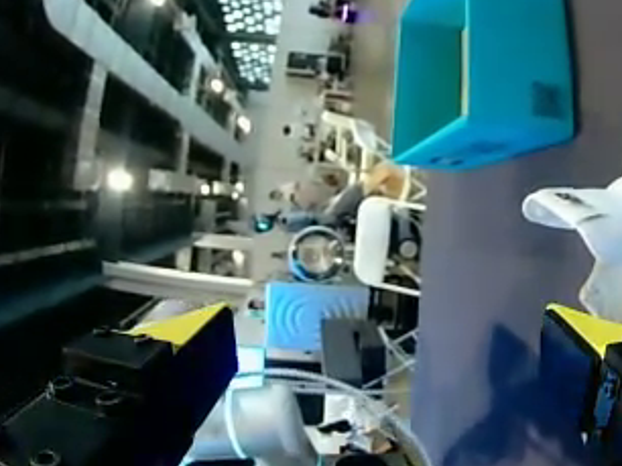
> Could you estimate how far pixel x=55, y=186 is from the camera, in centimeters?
530
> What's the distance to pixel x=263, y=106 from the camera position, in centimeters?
735
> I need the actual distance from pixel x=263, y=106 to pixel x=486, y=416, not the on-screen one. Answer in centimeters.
728
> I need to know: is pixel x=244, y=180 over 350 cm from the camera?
Yep.
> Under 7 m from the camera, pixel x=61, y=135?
Yep.
